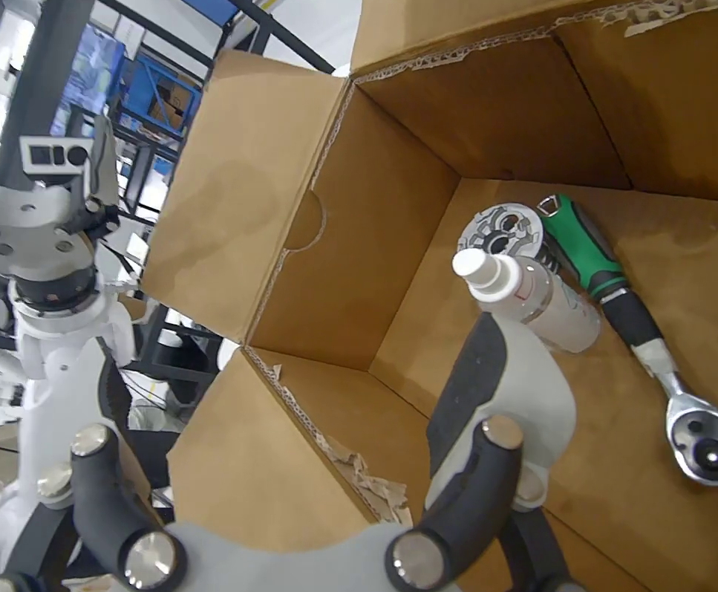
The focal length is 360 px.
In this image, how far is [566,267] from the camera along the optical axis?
0.27 metres

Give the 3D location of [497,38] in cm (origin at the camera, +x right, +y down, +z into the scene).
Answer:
(6.7, -12.4, 18.0)

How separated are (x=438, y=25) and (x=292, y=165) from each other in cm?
14.1

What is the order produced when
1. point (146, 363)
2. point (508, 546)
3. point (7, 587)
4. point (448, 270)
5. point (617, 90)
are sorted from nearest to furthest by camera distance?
point (7, 587) < point (508, 546) < point (617, 90) < point (448, 270) < point (146, 363)

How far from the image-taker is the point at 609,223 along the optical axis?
271 millimetres

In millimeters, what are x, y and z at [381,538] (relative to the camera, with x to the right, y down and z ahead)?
(4, 42, 61)

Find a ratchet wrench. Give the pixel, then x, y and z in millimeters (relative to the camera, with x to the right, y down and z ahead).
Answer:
[627, 324], at (159, 19, 233)

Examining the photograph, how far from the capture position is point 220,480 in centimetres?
22.7

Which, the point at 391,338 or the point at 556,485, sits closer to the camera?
the point at 556,485

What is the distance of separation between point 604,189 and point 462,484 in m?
0.28

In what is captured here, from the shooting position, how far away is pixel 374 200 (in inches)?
12.70

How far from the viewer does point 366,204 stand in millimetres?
319

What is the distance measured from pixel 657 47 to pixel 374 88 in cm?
17.2

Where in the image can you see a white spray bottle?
[530,293]

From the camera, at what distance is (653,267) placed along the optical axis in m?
0.25

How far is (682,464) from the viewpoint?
192mm

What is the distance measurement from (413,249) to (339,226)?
0.302ft

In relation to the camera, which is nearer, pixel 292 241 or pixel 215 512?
pixel 215 512

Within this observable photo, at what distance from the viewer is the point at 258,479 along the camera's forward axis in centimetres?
20.7
